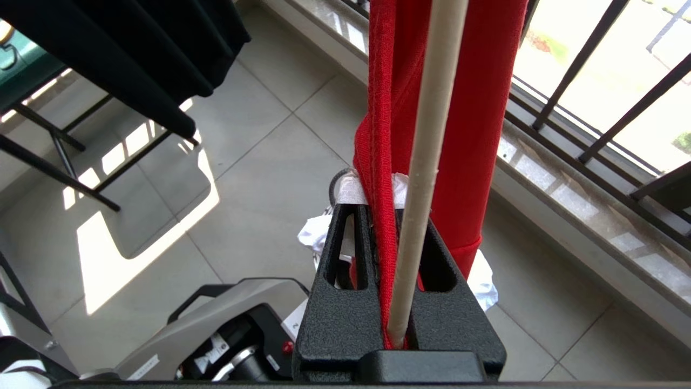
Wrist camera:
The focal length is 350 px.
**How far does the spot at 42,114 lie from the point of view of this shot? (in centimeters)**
143.5 centimeters

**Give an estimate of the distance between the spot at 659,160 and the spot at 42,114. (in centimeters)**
205.5 centimeters

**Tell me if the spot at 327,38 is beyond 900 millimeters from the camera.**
yes

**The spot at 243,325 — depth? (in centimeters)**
91.2 centimeters

